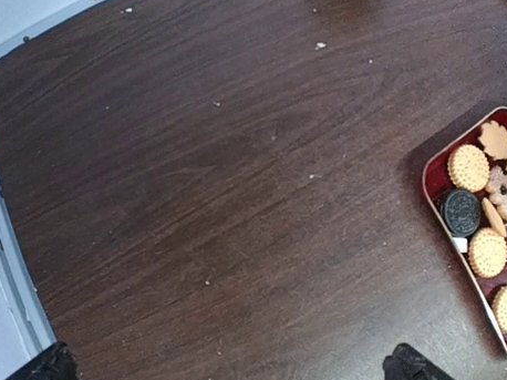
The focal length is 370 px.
A gripper heading camera-right to come level with the flower-shaped cookie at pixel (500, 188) halts here. Which error is this, overshot or stopped short?
Answer:
Stopped short
In a per-half count of items, which half's total, left or right, does the flower-shaped cookie not add to?
Answer:
Left
